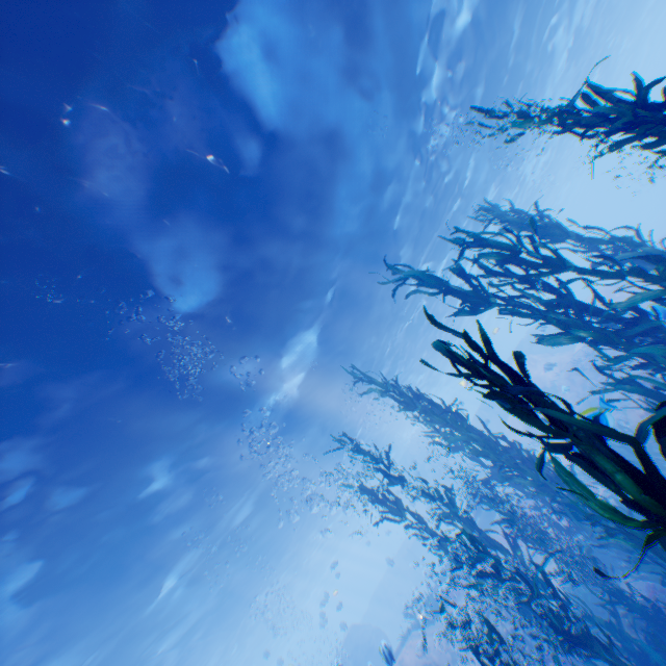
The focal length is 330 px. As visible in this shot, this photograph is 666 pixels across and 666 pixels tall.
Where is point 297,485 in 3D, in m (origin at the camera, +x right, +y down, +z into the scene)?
(-2.36, 10.01, 21.86)

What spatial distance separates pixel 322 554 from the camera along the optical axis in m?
40.6

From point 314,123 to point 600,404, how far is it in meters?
9.24

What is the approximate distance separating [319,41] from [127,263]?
6941mm

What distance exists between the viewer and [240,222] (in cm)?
874

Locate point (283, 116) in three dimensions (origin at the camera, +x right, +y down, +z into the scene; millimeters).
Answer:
(-1221, -5360, 8227)

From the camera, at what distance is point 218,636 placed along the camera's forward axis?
2427 centimetres

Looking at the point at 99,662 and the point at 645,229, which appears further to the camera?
the point at 645,229

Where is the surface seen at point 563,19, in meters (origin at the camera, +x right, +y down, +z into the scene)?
(13.09, -17.81, 18.91)

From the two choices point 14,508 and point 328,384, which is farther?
point 328,384

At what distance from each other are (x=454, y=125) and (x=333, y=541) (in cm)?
4567

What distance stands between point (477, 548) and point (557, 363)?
24.6m

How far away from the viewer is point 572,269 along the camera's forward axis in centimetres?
554

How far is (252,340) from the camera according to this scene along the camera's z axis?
11.4 m

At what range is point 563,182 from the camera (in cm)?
4709

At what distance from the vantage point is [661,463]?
10.5 metres

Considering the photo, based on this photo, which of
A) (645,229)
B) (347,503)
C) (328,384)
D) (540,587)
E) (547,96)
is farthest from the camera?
(645,229)

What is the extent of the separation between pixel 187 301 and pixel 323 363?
867cm

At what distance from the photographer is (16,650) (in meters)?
9.86

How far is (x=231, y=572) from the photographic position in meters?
20.3

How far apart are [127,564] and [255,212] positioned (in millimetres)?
13091

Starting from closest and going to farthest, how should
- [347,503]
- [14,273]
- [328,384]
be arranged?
1. [14,273]
2. [328,384]
3. [347,503]

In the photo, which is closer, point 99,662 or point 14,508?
point 14,508
